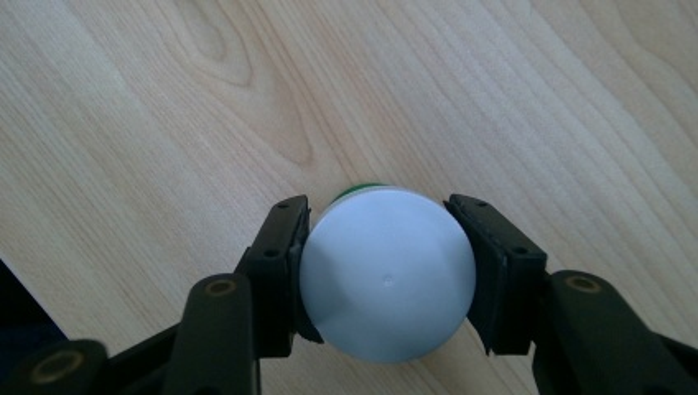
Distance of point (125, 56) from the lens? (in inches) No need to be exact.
5
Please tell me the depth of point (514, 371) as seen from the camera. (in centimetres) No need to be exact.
14
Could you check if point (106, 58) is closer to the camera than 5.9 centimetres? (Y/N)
N
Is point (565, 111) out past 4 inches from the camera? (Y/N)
Y
